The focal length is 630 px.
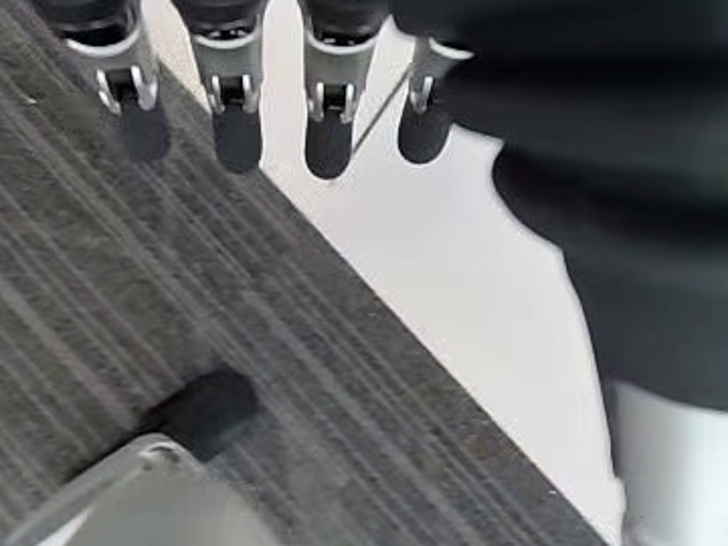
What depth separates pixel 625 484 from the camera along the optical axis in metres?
0.09

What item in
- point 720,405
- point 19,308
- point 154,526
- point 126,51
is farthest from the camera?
point 19,308

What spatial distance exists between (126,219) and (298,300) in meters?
0.19

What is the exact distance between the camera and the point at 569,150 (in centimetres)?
5.8

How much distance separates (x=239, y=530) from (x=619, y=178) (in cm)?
21.5

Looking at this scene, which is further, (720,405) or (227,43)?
(227,43)

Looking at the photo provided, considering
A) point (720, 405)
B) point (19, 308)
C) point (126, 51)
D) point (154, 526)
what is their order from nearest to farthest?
point (720, 405), point (126, 51), point (154, 526), point (19, 308)

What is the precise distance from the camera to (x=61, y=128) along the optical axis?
627 millimetres

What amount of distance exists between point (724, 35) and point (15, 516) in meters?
0.65

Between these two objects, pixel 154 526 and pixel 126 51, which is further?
pixel 154 526

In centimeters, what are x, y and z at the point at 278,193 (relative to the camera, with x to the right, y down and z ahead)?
(-9.0, -8.5, 66.4)

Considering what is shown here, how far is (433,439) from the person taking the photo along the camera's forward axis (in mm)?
650

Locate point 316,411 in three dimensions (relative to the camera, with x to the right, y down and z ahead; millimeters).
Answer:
(-47, 137, 629)

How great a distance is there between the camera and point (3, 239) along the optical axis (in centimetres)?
59.4

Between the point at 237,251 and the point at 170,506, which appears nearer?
the point at 170,506

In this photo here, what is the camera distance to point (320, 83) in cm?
14.1

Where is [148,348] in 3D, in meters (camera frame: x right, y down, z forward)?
(-0.207, 0.073, 0.605)

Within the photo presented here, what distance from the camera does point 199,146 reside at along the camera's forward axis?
0.66 meters

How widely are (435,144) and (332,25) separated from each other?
51mm

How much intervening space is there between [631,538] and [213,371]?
1.835 feet

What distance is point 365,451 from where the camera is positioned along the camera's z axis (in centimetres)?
63.2

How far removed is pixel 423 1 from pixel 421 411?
614mm

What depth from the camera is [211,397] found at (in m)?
0.59
